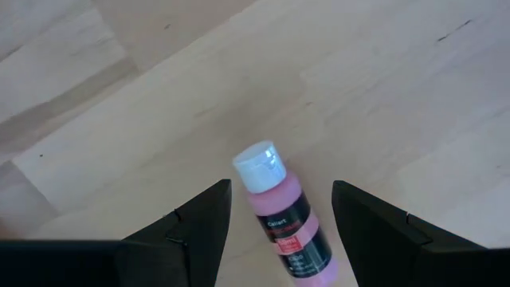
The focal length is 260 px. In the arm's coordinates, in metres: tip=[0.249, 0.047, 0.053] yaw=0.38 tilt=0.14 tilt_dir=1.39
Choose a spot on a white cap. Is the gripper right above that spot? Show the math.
White cap: at (259, 166)
Going straight down, the gripper lands at: (270, 164)
Offset right in the image: about -0.006 m
Offset up in the image: about -0.001 m
Image right, in the arm's axes = (cos(yaw), sin(yaw)) = (cos(0.38), sin(0.38)) = (0.929, 0.371)
Image up, in the arm's axes = (-sin(yaw), cos(yaw)) = (-0.371, 0.929)
Move = offset right * image right + offset up * image up = -0.006 * (0.929, 0.371) + (-0.001) * (-0.371, 0.929) = (-0.005, -0.003) m
Goal = tip + move = (0.249, 0.047) + (-0.005, -0.003) = (0.244, 0.044) m
Length of the move = sqrt((-0.005)^2 + (-0.003)^2) = 0.006 m
Lined up (within 0.02 m)? 0.006 < 0.02, so yes
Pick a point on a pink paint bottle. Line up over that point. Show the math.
Pink paint bottle: at (284, 223)
Going straight down, the gripper lands at: (270, 164)
Offset right in the image: about 0.008 m
Offset up in the image: about -0.036 m
Image right, in the arm's axes = (cos(yaw), sin(yaw)) = (cos(0.38), sin(0.38)) = (0.929, 0.371)
Image up, in the arm's axes = (-sin(yaw), cos(yaw)) = (-0.371, 0.929)
Move = offset right * image right + offset up * image up = 0.008 * (0.929, 0.371) + (-0.036) * (-0.371, 0.929) = (0.021, -0.030) m
Goal = tip + move = (0.249, 0.047) + (0.021, -0.030) = (0.270, 0.017) m
Length of the move = sqrt(0.021^2 + (-0.030)^2) = 0.037 m
Lined up before moving (within 0.02 m)? 0.037 >= 0.02, so no
